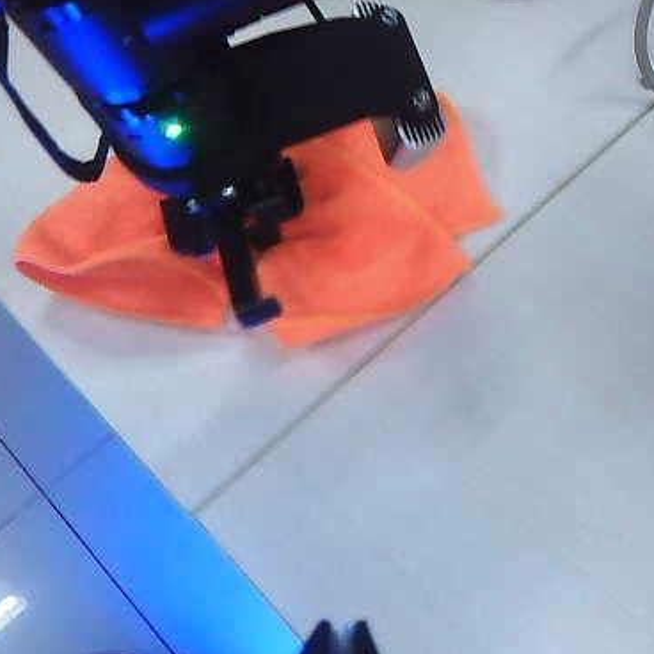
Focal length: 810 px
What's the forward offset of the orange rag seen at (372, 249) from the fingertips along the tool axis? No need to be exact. 0.30 m
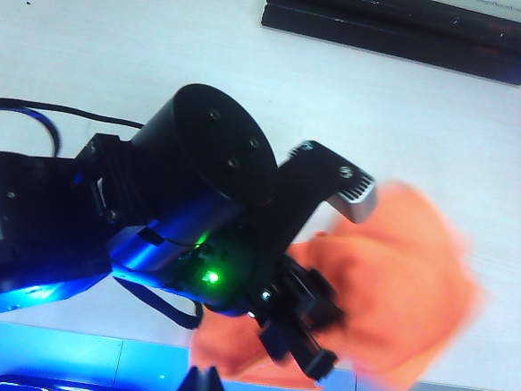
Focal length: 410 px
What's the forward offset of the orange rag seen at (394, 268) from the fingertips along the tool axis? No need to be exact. 0.20 m
